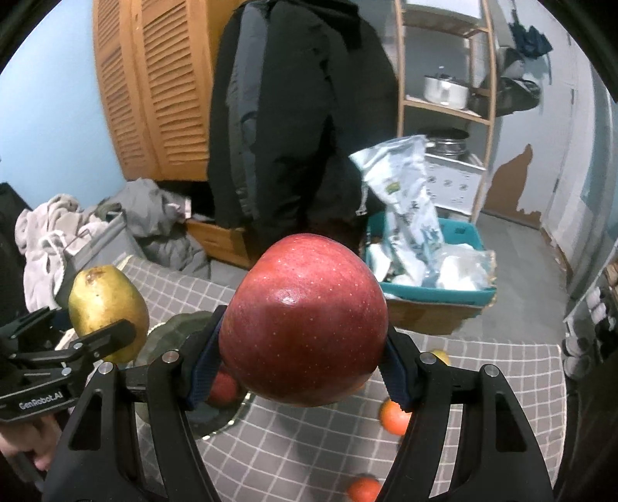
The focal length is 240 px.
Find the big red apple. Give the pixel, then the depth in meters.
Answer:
[303, 328], 0.067 meters

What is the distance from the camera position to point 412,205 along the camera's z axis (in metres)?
0.552

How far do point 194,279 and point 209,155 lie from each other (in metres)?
0.362

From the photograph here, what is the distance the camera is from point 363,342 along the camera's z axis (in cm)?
7.3

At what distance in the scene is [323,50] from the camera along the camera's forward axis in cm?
40.5

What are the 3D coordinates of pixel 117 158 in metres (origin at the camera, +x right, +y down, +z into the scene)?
(-0.939, -0.476, 0.905)

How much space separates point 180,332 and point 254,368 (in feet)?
1.333

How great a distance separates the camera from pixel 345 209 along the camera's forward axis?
604mm

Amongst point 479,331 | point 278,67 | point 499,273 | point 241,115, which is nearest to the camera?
point 278,67

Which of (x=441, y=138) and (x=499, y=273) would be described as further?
(x=499, y=273)

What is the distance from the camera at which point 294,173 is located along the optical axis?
52.9 centimetres

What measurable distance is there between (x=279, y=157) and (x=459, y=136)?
0.625 m

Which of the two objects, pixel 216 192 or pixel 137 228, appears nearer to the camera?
pixel 216 192

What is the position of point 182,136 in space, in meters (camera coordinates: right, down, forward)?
(-0.403, -0.392, 0.687)

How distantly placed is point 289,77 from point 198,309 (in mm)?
536

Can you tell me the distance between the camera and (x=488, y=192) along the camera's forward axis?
1182 millimetres

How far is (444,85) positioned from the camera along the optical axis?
1.518 ft

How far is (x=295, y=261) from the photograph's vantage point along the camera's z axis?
0.077 meters
